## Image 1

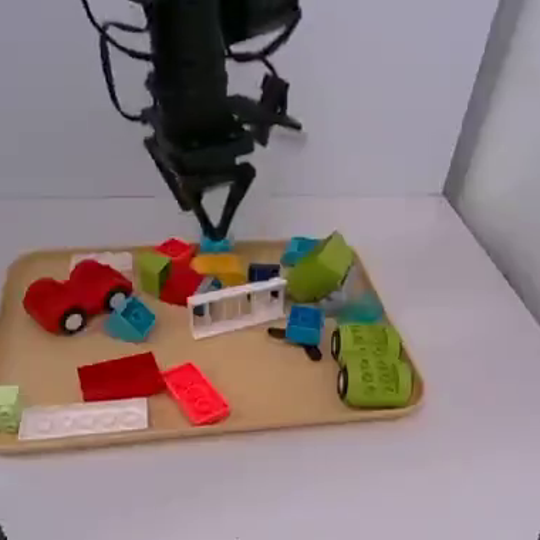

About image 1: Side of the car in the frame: left.
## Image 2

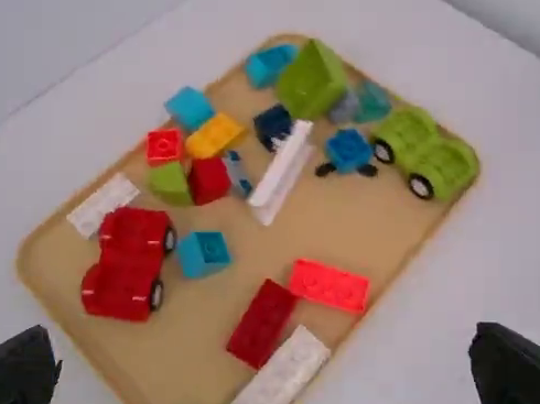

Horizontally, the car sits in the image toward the right.
